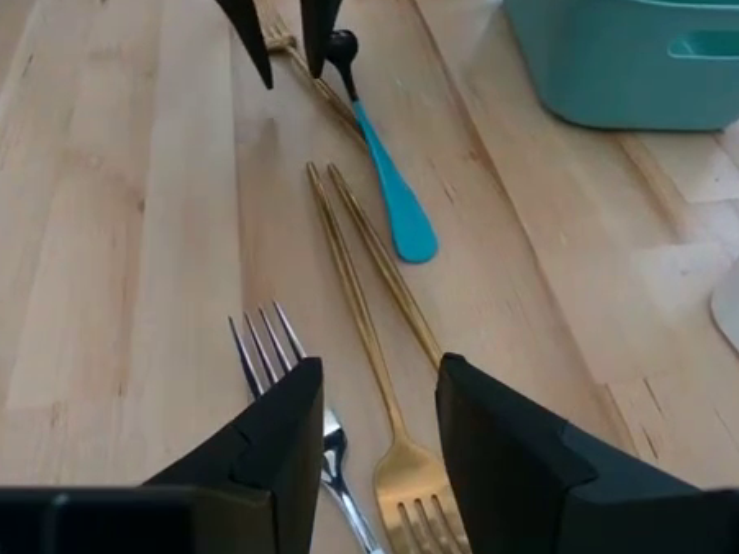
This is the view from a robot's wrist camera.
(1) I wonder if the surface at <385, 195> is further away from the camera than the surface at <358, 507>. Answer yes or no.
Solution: yes
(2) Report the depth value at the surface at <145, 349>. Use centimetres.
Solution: 21.0 cm
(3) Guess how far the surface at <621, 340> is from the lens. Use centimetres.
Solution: 23.1 cm
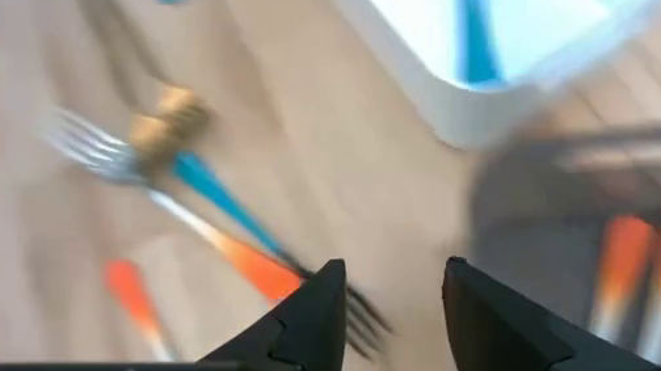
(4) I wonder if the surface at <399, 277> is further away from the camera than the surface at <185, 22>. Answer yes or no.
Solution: no
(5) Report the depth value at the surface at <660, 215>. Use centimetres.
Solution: 20.1 cm
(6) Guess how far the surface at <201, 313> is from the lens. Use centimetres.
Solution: 24.1 cm
